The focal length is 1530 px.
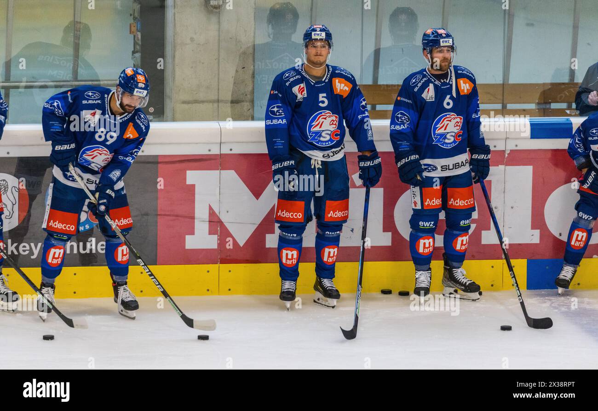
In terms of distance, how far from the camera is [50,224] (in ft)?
27.6

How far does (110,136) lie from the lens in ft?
27.5

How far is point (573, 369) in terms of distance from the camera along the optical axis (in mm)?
6637

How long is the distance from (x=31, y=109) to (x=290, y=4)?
3.25 metres

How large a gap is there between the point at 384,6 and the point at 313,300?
6716 millimetres

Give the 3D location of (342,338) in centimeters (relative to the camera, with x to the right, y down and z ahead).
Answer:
(22, 68, 778)

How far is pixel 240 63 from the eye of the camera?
15125mm

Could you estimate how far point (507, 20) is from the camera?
15570mm

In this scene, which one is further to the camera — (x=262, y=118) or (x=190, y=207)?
(x=262, y=118)

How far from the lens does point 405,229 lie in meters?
9.87

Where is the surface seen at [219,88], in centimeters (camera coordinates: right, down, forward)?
(-79, -116, 1505)

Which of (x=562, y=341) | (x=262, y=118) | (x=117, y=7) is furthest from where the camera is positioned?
(x=117, y=7)

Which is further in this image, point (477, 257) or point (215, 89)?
point (215, 89)

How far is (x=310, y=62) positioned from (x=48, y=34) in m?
7.13

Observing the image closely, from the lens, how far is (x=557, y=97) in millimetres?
13641

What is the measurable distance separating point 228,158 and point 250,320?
1.40 meters

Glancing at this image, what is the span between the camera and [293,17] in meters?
15.5

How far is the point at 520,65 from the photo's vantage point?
49.8 feet

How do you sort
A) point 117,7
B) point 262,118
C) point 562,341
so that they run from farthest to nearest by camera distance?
point 117,7 > point 262,118 > point 562,341

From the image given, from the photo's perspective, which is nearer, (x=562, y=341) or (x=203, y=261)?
(x=562, y=341)

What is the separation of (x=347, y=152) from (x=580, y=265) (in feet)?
5.69

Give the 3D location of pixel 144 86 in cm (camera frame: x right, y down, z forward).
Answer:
(-82, -63, 812)

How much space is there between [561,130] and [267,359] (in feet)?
12.1
